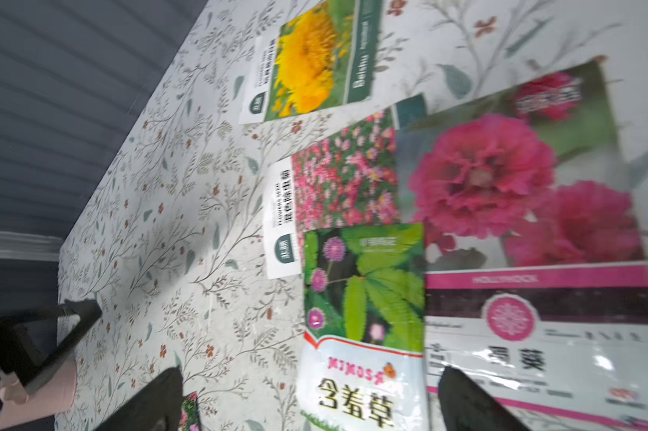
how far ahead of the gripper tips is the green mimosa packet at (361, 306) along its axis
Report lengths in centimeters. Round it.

About 10 centimeters, forward only.

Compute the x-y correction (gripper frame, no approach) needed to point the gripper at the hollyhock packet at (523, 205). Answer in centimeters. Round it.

To line the gripper up with the hollyhock packet at (523, 205) in its own frame, it should move 13 centimeters to the right and 3 centimeters up.

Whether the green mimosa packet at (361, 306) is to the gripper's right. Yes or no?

Yes.

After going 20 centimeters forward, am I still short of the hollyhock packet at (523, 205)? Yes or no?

No.

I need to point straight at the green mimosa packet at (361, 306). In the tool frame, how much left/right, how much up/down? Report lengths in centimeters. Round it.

Shift 4 centimeters to the right and 6 centimeters down.

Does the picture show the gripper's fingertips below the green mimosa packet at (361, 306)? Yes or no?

Yes.

